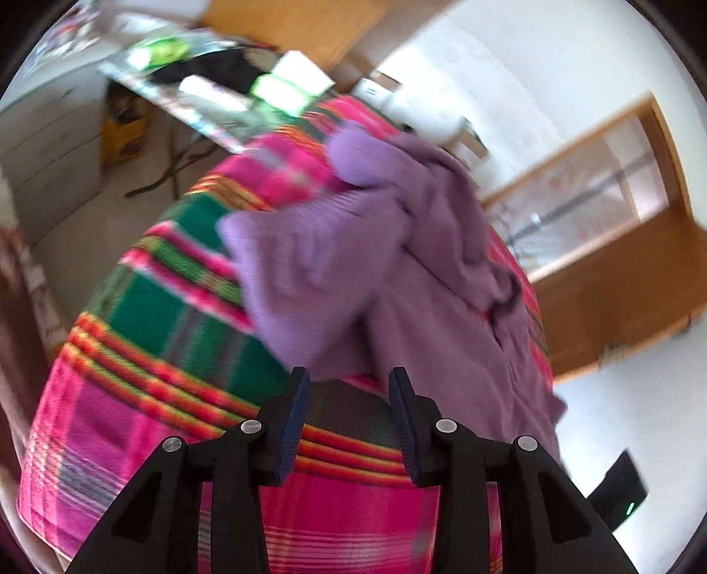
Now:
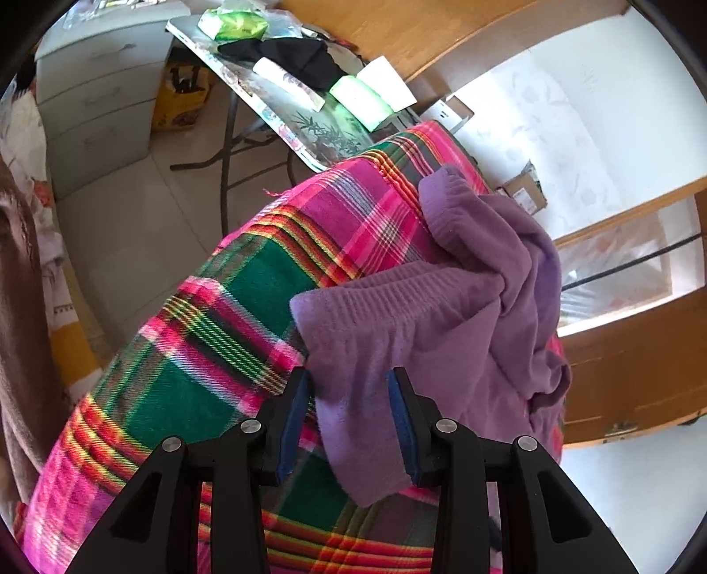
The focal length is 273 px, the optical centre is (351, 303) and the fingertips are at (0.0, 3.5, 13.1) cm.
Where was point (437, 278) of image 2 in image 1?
[341, 200]
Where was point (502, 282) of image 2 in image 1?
[399, 192]
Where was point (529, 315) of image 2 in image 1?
[440, 219]
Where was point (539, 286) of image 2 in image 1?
[456, 204]
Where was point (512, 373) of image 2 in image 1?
[449, 280]
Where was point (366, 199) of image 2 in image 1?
[281, 160]
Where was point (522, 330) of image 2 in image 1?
[440, 235]
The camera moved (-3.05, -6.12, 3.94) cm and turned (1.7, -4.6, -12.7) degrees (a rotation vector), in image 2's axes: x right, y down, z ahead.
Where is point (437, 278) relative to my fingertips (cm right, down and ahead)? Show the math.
Match in image 1: (341, 200)
Lens distortion: too large to triangulate
Depth by eye ≈ 17.2 cm
Right of the camera ≈ 5.6 cm
Down from the camera ≈ -1.6 cm
From the fingertips = (right, down, depth) − fingertips = (5.6, -1.6, 17.2) − (0.0, 3.5, 13.1) = (5.6, -5.1, 4.1) cm
If I closed now, would that point be between the fingertips? no
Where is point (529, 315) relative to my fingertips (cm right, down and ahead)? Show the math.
Match in image 1: (440, 219)
Lens distortion: too large to triangulate
Depth by eye ≈ 20.8 cm
Right of the camera ≈ 15.9 cm
Down from the camera ≈ 1.1 cm
From the fingertips = (right, down, depth) − fingertips = (15.9, 1.1, 20.8) − (0.0, 3.5, 13.1) = (15.9, -2.4, 7.7) cm
If I closed now, would that point be between the fingertips? no
